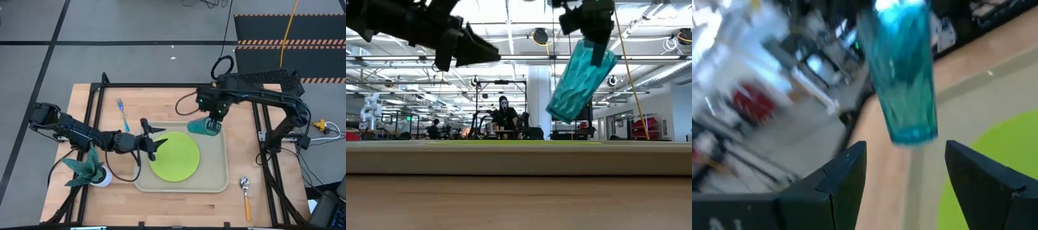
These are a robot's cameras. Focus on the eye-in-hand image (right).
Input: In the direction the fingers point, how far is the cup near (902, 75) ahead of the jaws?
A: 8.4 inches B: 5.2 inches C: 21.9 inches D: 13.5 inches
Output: B
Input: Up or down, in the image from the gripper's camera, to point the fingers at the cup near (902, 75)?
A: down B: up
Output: B
